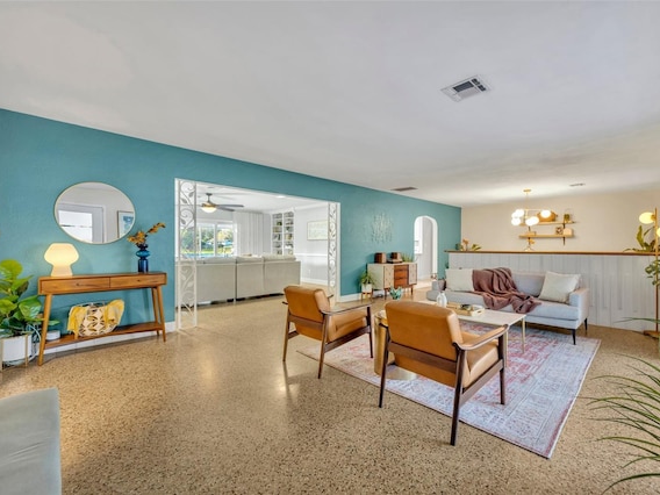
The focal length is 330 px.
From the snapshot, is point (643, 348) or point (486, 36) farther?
point (643, 348)

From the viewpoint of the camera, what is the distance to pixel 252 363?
332 centimetres

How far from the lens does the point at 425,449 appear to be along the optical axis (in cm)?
195

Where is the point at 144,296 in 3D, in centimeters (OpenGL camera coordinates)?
(-233, -62, -424)

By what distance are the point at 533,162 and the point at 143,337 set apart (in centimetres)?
599

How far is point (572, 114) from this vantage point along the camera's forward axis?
3147mm

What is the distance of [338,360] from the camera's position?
10.9 feet

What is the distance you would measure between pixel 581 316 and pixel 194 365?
440 cm

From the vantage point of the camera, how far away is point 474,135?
12.4 feet

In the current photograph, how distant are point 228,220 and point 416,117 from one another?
28.5ft

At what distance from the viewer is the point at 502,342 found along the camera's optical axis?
2411mm

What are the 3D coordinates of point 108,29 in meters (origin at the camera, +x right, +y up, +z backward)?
(-1.41, 1.39, -2.15)

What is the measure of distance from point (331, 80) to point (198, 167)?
2720 mm

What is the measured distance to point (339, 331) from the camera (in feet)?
9.93

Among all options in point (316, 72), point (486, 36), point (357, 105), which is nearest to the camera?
point (486, 36)

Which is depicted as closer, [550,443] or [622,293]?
[550,443]

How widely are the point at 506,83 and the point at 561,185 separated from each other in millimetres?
5278

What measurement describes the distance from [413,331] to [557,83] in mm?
2322

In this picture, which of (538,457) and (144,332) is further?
(144,332)

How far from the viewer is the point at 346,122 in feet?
11.4

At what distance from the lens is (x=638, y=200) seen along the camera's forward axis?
7304mm

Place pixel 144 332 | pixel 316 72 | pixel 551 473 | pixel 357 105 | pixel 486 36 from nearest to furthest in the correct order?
pixel 551 473
pixel 486 36
pixel 316 72
pixel 357 105
pixel 144 332

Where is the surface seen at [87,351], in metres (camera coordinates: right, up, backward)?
(-2.64, -1.14, -3.70)
